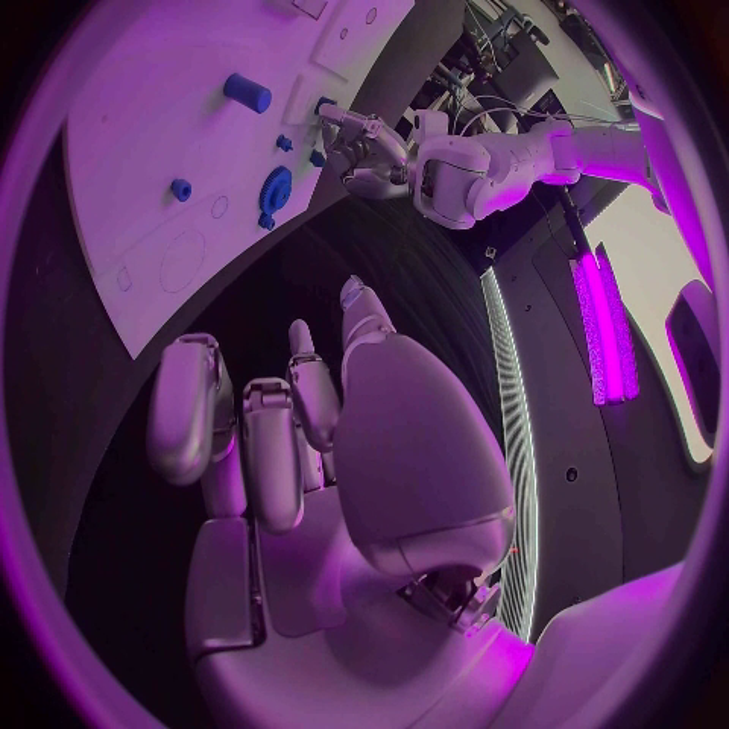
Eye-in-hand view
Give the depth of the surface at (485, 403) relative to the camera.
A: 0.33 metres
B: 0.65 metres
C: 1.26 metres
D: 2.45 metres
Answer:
C
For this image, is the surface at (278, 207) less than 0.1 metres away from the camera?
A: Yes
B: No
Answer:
B
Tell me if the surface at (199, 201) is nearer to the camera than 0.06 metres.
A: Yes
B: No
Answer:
B
